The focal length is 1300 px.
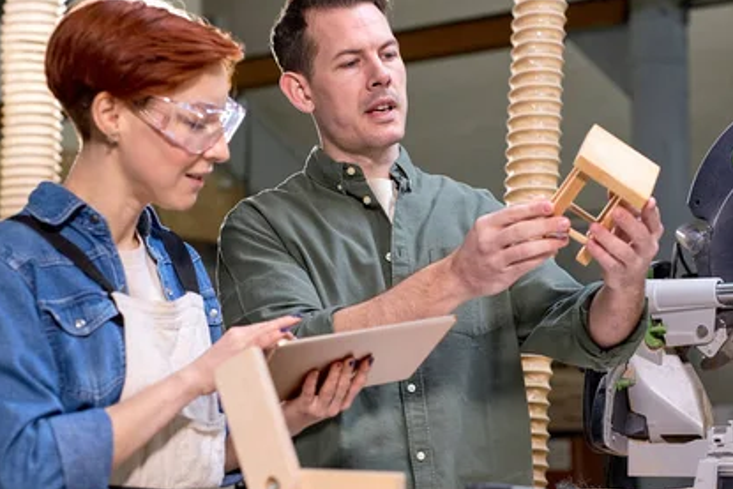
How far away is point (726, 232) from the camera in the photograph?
273 centimetres

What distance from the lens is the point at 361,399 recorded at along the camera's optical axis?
251 centimetres

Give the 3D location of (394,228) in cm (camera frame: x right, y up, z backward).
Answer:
(6, 3, -263)

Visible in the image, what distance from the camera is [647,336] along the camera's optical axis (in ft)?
8.53

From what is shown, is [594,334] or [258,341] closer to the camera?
[258,341]

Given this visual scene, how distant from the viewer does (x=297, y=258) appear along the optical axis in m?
2.59

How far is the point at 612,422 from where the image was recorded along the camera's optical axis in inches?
105

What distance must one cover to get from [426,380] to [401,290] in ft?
1.02

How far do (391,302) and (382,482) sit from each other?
0.82 meters

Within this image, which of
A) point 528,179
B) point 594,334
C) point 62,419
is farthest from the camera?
point 528,179

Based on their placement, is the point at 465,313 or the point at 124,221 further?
the point at 465,313

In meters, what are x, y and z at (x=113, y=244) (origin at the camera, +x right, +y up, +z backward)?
(-0.38, 0.00, -1.99)

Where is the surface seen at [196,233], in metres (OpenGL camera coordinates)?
(-1.37, 0.09, -10.56)

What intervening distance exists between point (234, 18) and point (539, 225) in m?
10.5

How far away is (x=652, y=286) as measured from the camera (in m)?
2.53

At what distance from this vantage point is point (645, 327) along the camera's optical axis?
8.02ft

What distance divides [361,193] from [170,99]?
0.78 metres

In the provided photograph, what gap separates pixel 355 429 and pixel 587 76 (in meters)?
7.63

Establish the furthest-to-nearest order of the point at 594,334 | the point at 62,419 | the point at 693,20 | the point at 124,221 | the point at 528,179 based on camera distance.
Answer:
1. the point at 693,20
2. the point at 528,179
3. the point at 594,334
4. the point at 124,221
5. the point at 62,419

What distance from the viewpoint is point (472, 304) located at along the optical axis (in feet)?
8.50

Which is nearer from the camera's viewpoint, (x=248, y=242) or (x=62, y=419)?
(x=62, y=419)

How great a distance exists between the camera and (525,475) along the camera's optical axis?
2572mm

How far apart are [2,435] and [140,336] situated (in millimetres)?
305
